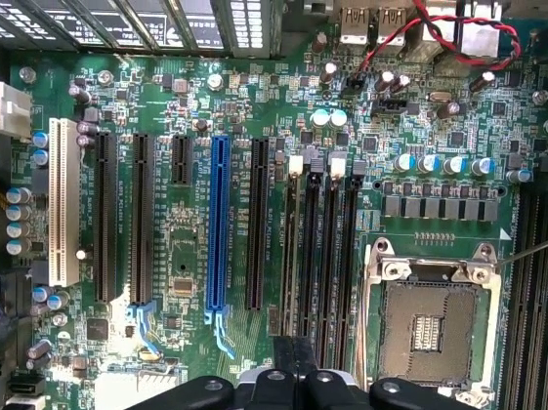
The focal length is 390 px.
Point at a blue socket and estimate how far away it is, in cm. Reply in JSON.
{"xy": [217, 235], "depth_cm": 20.2}
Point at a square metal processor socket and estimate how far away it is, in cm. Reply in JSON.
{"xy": [433, 322], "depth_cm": 20.8}
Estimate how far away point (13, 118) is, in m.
0.188
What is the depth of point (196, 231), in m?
0.207
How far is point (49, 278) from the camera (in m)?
0.195
